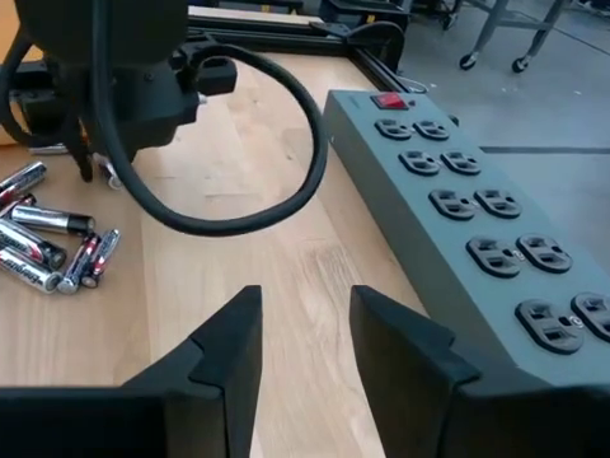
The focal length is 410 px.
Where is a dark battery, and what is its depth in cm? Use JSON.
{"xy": [38, 218], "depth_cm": 26.1}
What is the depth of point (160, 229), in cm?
28.3
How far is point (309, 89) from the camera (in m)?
0.492
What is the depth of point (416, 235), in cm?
27.5
